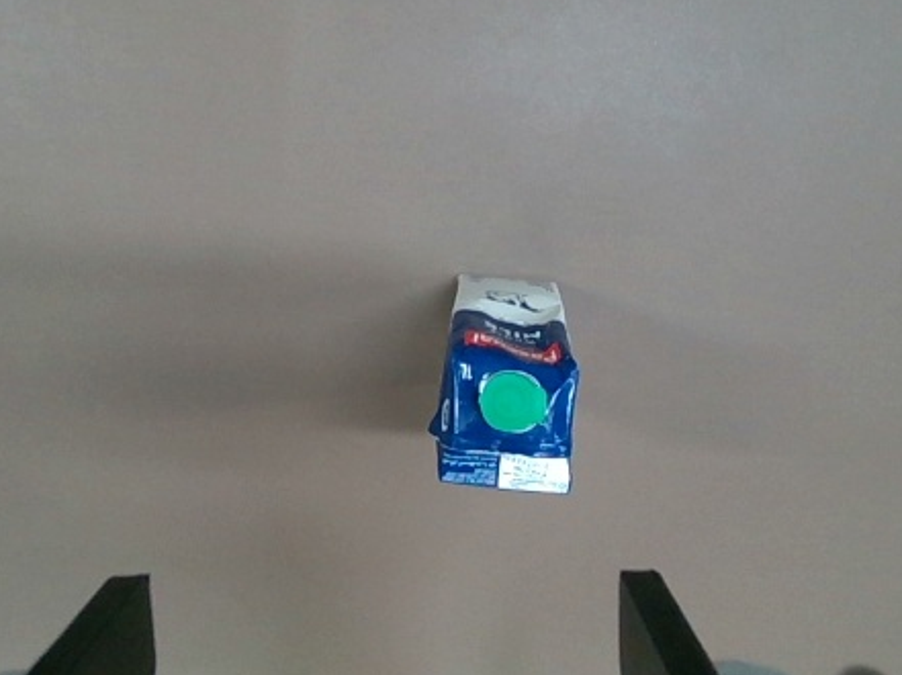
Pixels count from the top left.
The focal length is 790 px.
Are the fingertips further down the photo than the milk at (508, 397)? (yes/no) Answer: yes
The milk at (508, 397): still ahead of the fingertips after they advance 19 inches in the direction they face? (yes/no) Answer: no
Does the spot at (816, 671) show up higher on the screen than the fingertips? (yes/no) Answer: no
